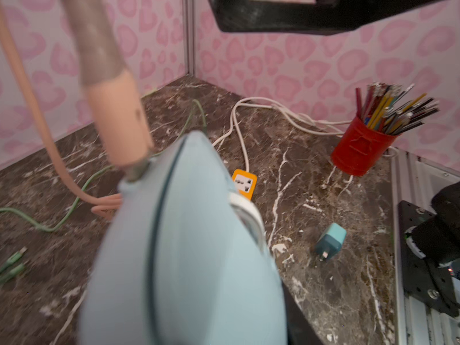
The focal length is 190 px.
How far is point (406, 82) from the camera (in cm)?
49.0
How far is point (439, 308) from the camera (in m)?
0.296
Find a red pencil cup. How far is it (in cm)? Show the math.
Location: (363, 144)
Opposite edges: (347, 172), (373, 130)
Size in the image = √((373 − 347)² + (172 − 130)²) = 49 px
Actual size ≈ 11.0 cm
Depth = focal length × actual size ÷ size in the image = 190 × 11.0 ÷ 49 = 42.7 cm
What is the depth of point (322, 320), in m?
0.274
